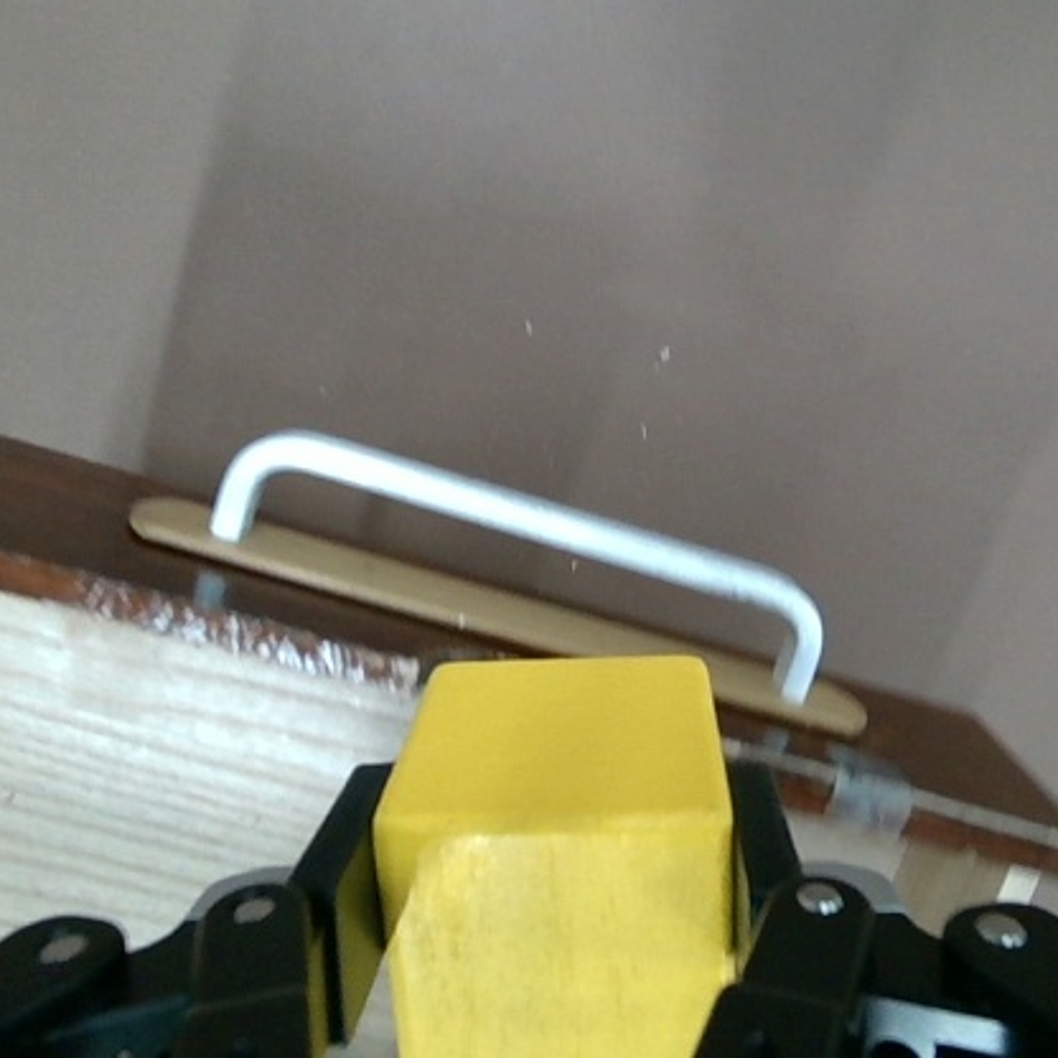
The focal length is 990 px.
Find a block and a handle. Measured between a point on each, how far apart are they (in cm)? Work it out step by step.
Block: at (550, 858), depth ≈ 13.4 cm
Handle: at (522, 527), depth ≈ 26.0 cm
Gap in the image plane ≈ 3.9 cm
Depth gap = 26.0 - 13.4 = 12.6 cm
Distance = sqrt(gap in the image plane^2 + depth gap^2) = sqrt(3.9^2 + 12.6^2) = 13.2 cm
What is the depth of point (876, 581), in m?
0.43
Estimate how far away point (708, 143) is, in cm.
37.8
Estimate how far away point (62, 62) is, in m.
0.35
